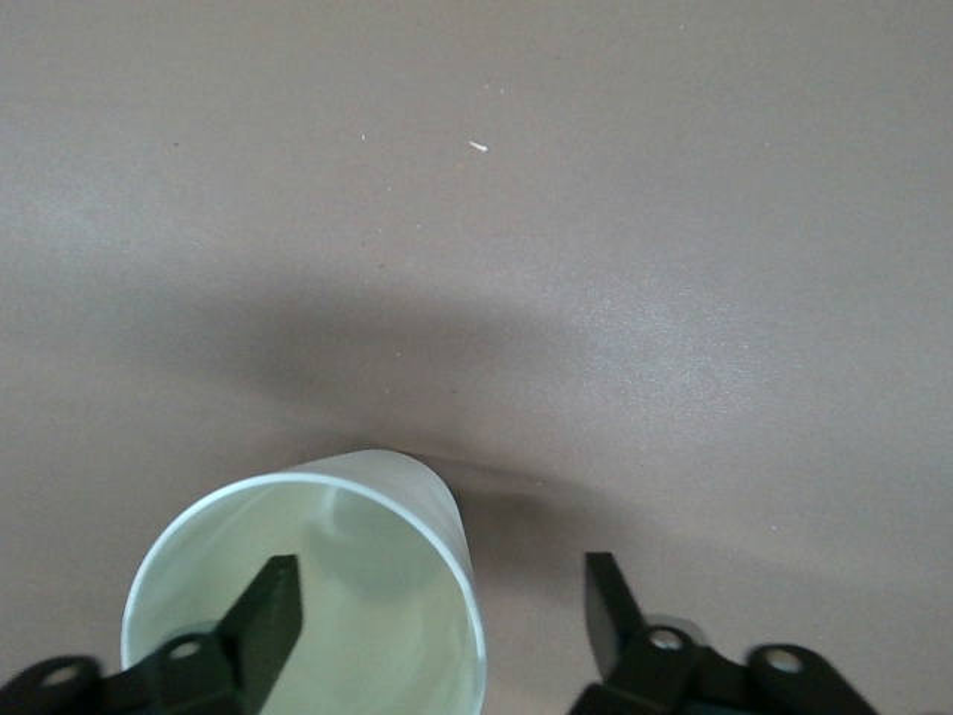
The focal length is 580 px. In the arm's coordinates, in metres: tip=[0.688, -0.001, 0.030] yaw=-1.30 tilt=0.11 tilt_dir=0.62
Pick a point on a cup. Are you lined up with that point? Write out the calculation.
Cup: pixel (368, 520)
Where the gripper would land: (451, 532)
Error right in the image ≈ -0.029 m
Error up in the image ≈ 0.004 m
Image right, in the arm's axes = (cos(yaw), sin(yaw)) = (cos(-1.30), sin(-1.30)) = (0.267, -0.964)
Image up, in the arm's axes = (-sin(yaw), cos(yaw)) = (0.964, 0.267)
Move = error right · image right + error up · image up = -0.029 · (0.267, -0.964) + 0.004 · (0.964, 0.267) = (-0.004, 0.029) m
New position = tip + move = (0.688, -0.001) + (-0.004, 0.029) = (0.684, 0.028) m
Distance to move = √((-0.004)² + 0.029²) = 0.029 m
Lined up (within 0.02 m)? 0.029 ≥ 0.02, so no
